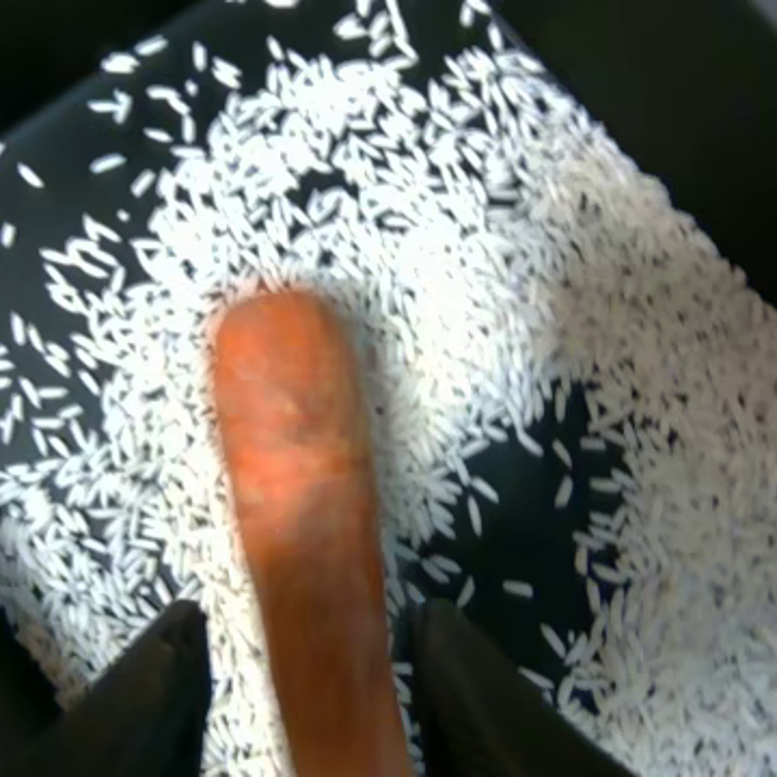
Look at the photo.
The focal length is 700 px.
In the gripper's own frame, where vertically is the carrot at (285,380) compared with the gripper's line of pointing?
Up by 19 mm
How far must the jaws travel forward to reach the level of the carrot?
About 41 mm
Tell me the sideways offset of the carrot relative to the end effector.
Left by 2 mm
